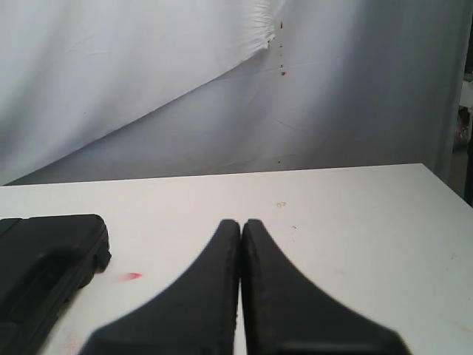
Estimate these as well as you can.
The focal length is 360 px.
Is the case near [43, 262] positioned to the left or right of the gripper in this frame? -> Left.
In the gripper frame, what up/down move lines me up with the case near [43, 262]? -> Down by 178 millimeters.
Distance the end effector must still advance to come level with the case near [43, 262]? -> Roughly 253 millimeters.
